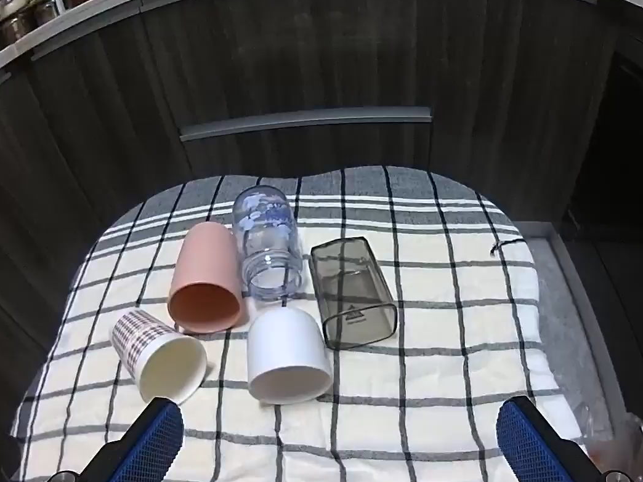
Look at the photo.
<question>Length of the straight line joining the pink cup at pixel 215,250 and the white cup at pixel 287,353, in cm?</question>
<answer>It comes to 14.8 centimetres.</answer>
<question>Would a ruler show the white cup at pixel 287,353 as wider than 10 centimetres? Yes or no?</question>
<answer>No.</answer>
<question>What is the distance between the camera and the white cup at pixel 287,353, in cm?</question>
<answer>28.8 centimetres from the camera.</answer>
